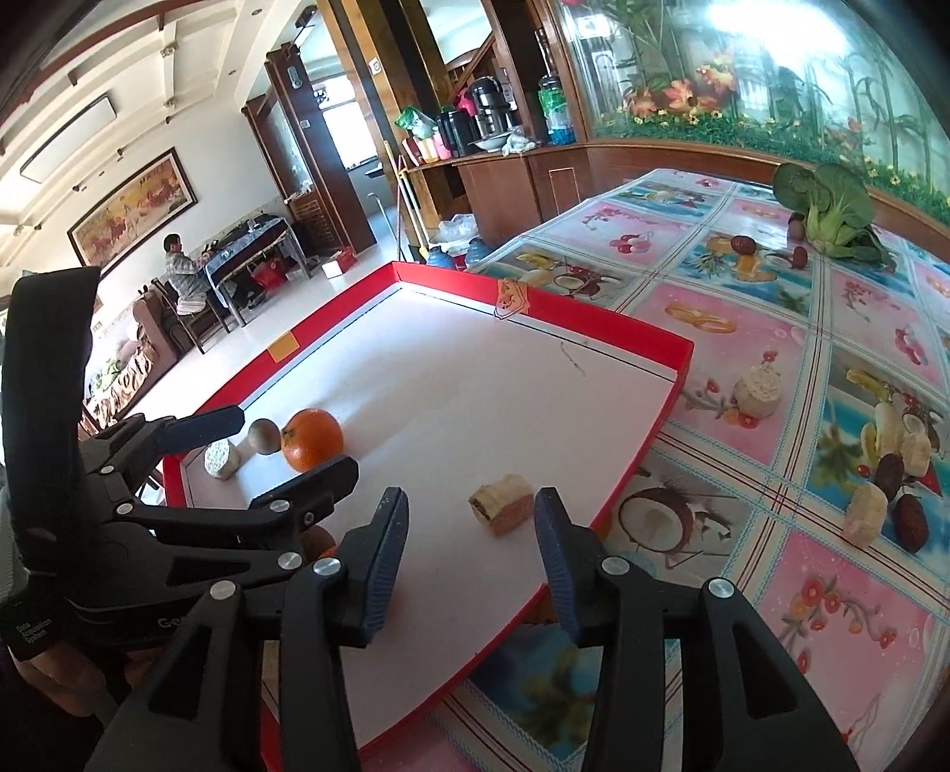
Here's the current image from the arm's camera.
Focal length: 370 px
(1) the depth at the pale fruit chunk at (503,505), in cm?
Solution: about 12.9 cm
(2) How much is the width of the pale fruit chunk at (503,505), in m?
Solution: about 0.023 m
